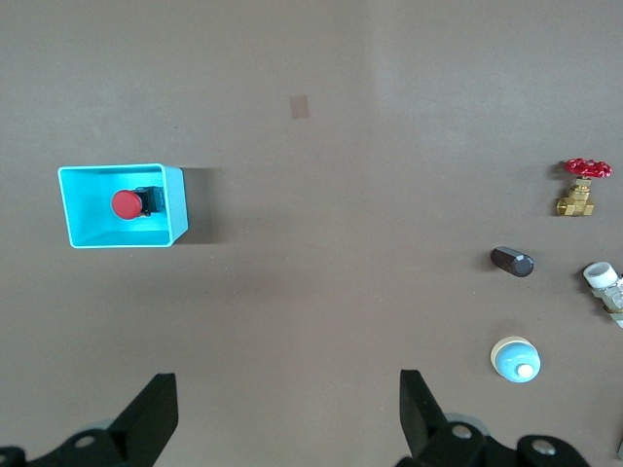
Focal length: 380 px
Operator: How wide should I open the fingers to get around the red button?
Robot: Approx. 3.8 cm.
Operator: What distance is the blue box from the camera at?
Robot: Approx. 52.6 cm.
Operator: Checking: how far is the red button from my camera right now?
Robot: Approx. 47.6 cm.
